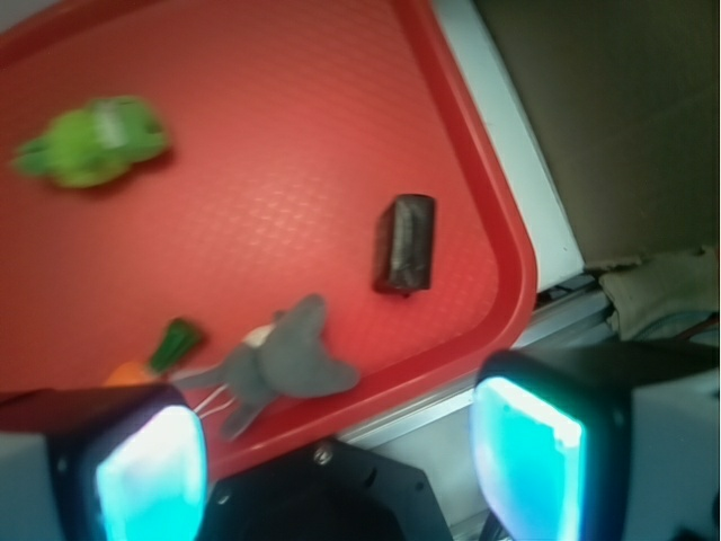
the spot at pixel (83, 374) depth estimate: 20.4 centimeters
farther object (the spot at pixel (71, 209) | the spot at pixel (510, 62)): The spot at pixel (510, 62)
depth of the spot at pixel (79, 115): 18.3 centimeters
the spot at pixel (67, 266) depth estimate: 20.6 centimeters
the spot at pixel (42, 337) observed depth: 20.2 centimeters
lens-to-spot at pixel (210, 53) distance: 22.3 centimeters
